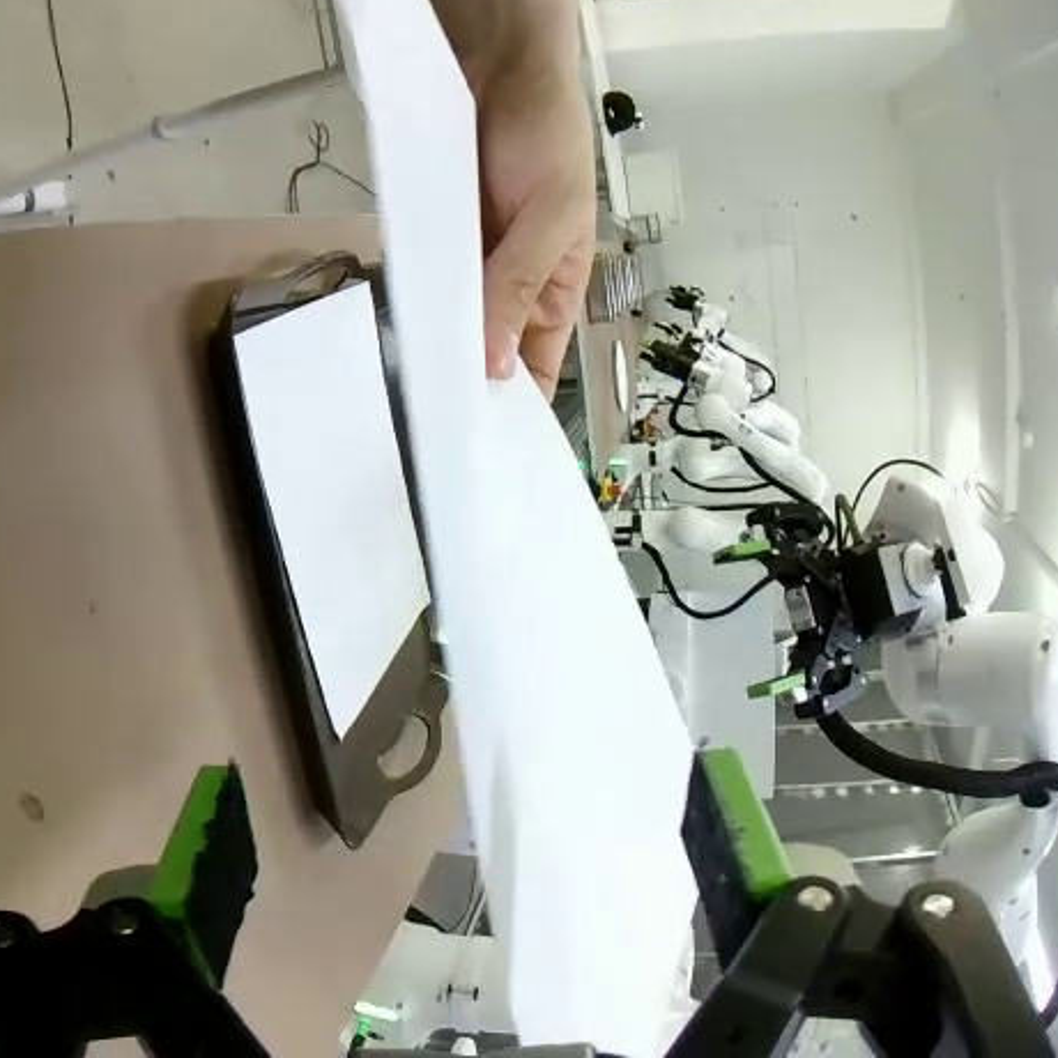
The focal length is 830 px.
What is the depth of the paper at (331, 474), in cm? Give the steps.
Physical span: about 29.5 cm
Endpoints: (300, 308), (373, 688)
Span in the image = sqrt((373 - 300)^2 + (688 - 308)^2) = 387 px
Depth = focal length * physical span / span in the image = 830 * 29.5 / 387 = 63.3 cm
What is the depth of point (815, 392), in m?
4.36
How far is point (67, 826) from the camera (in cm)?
33.9
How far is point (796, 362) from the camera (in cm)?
433.1
